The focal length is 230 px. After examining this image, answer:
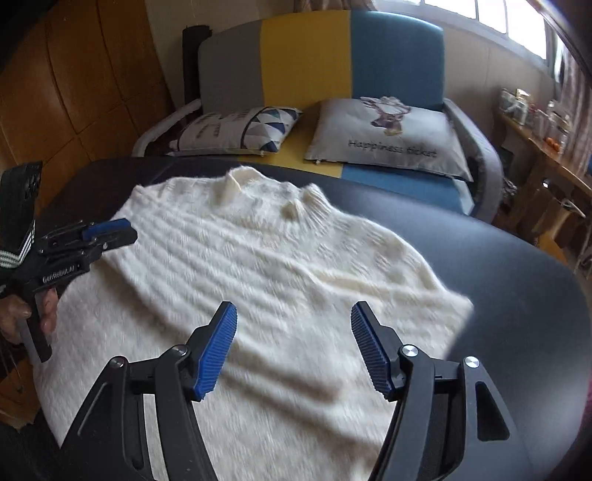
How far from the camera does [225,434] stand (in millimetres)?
124

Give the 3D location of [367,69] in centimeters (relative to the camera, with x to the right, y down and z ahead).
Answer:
(28.5, -67.1, 63.2)

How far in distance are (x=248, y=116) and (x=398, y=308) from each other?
83.2 centimetres

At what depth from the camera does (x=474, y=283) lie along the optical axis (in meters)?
0.187

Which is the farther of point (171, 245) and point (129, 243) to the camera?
point (171, 245)

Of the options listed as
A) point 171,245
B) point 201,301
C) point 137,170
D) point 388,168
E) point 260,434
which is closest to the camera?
point 260,434

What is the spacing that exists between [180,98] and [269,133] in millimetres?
1167

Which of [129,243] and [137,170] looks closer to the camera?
[129,243]

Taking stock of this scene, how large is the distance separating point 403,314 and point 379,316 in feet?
0.066

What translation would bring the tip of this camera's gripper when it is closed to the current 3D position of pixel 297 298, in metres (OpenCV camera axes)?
(0.003, 0.007, 0.057)

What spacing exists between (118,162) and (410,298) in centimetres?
85.4

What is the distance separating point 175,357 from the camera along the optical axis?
0.068m

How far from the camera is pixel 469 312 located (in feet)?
0.555

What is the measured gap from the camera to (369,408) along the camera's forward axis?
4.59 inches

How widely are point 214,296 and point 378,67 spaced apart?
92.3cm

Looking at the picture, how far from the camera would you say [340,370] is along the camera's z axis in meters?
0.138

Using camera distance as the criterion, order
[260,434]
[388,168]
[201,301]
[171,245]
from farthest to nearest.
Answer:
[388,168] → [171,245] → [201,301] → [260,434]

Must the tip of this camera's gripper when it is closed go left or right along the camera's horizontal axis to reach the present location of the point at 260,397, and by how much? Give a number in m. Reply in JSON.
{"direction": "left", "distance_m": 0.025}

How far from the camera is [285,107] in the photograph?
2.649 ft

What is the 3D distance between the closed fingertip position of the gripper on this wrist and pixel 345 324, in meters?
0.059

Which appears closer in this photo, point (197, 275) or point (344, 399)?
point (344, 399)

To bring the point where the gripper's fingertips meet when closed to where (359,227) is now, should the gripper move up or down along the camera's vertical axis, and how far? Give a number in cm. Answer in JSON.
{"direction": "up", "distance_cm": 5.6}

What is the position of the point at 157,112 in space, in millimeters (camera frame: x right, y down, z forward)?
(-963, -965, 1208)

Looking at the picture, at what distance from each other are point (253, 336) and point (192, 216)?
0.571ft

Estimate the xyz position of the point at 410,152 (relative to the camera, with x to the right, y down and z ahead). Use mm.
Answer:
(356, -284, 577)

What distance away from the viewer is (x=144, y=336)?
18.0 cm

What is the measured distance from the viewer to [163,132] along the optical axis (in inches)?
31.55
